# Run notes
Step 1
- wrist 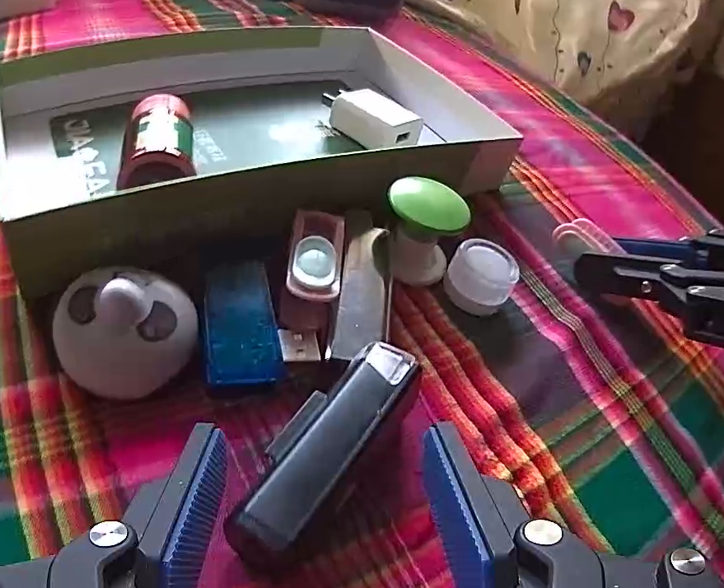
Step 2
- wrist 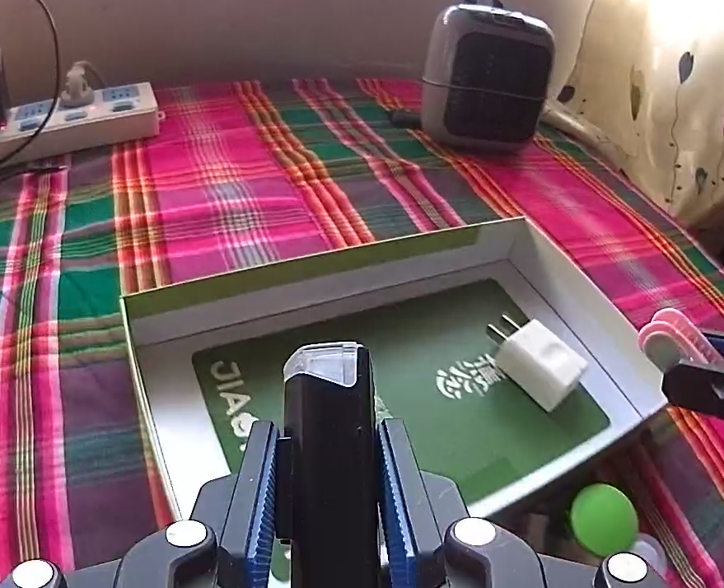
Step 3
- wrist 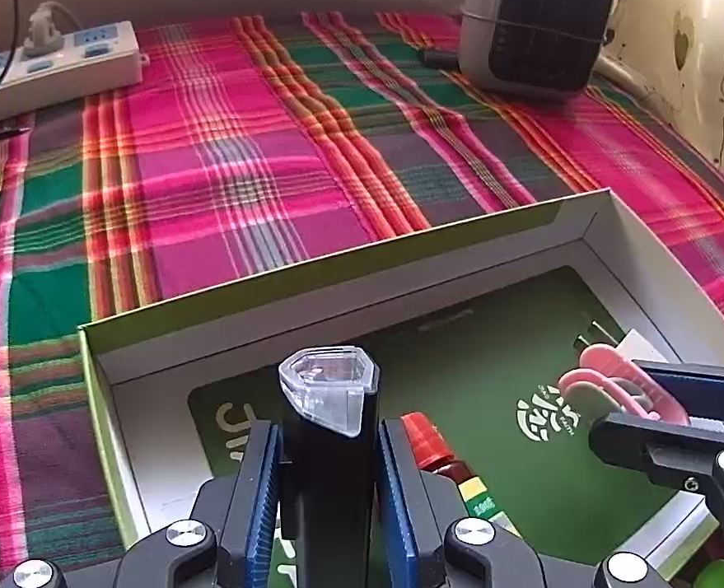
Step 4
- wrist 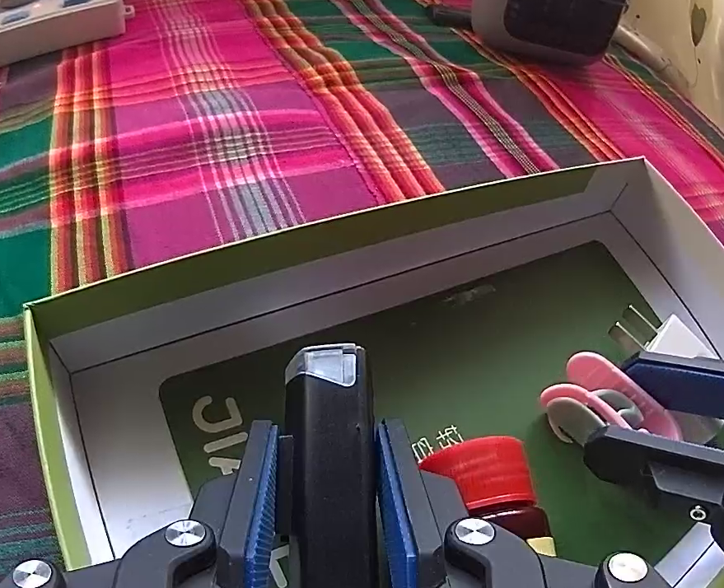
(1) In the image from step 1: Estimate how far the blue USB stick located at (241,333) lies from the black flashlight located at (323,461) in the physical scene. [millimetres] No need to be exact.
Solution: 52
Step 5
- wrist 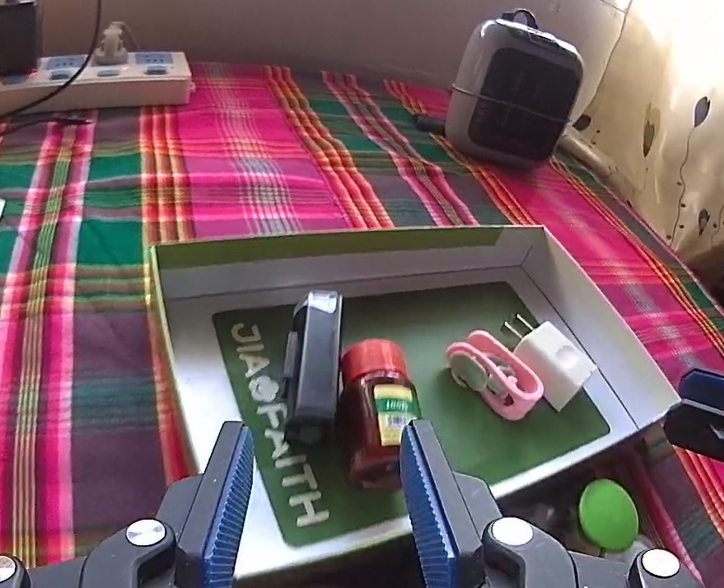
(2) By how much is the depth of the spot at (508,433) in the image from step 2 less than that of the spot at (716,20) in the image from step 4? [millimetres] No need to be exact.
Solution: 176
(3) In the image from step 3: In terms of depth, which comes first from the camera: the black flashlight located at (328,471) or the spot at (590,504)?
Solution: black flashlight located at (328,471)
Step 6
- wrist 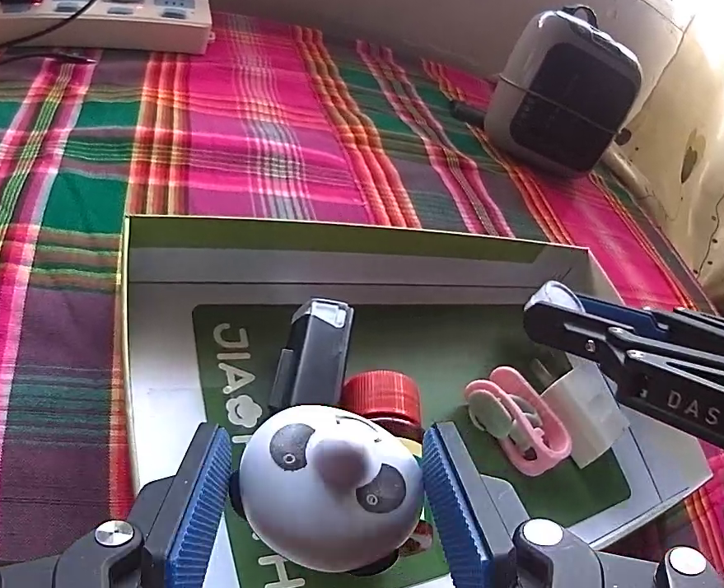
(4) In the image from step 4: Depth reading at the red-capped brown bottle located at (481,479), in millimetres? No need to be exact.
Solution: 109
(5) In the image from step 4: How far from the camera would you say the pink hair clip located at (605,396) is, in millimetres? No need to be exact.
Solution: 145
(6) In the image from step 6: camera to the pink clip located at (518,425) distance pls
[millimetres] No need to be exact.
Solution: 196
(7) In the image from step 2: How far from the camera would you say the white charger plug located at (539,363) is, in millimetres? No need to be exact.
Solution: 242
